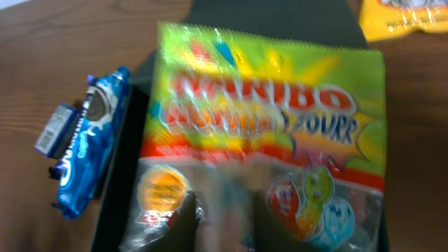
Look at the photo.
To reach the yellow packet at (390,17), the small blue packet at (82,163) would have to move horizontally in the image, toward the right.
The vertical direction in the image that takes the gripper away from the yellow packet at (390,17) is down.
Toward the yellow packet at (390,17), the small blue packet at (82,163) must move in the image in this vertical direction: up.
